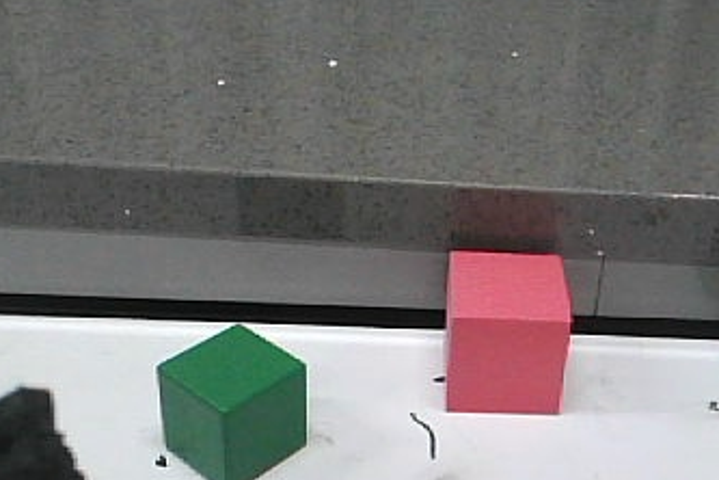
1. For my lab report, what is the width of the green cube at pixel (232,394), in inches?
I'd estimate 2.9in.
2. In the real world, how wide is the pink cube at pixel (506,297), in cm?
Roughly 5.9cm.
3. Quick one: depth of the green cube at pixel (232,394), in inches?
18.3in or so.
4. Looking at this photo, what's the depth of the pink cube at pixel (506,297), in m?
0.525m, roughly.
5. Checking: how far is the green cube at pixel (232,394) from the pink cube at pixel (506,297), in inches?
That's roughly 5.5in.
